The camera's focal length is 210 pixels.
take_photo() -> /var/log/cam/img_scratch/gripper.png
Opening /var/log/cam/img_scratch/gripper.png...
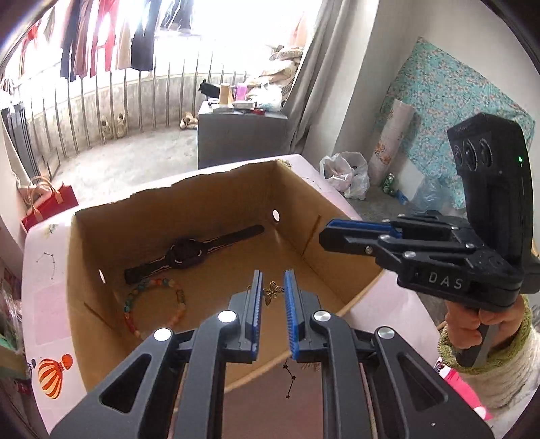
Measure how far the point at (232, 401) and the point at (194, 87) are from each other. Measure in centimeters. 237.7 cm
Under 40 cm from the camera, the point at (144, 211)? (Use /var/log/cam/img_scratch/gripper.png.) yes
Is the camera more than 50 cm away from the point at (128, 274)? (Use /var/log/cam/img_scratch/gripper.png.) no
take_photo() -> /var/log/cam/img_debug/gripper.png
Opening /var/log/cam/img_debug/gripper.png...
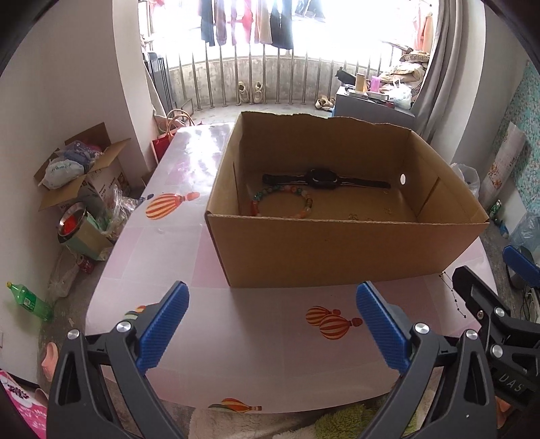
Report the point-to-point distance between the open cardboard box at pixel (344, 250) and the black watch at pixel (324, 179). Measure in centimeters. 19.3 cm
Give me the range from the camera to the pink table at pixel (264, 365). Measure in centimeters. 16.7 cm
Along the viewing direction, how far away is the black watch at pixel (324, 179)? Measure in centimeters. 33.0 cm
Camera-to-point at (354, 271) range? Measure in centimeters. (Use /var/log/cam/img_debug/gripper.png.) 19.9 cm
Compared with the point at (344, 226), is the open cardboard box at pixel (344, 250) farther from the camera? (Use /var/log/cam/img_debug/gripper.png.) yes
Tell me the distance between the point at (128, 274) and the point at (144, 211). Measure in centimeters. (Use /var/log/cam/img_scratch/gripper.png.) 9.8 cm
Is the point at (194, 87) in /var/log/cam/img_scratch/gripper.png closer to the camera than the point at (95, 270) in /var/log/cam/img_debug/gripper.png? no
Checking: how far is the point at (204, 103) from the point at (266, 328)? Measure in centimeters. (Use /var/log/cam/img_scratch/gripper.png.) 139.1 cm
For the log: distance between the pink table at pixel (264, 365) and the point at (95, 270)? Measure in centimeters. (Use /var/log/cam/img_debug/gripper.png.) 98.9 cm
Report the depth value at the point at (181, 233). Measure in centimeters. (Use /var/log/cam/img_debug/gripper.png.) 27.3 cm
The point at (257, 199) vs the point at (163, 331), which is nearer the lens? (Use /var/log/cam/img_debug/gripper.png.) the point at (163, 331)
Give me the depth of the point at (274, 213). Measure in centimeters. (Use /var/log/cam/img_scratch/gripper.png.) 35.2 cm
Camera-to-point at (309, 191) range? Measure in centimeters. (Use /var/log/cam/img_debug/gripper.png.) 32.6 cm
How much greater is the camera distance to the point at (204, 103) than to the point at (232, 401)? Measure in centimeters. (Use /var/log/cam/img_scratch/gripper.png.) 98.8 cm
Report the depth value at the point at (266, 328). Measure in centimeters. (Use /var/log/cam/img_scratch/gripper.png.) 23.9 cm
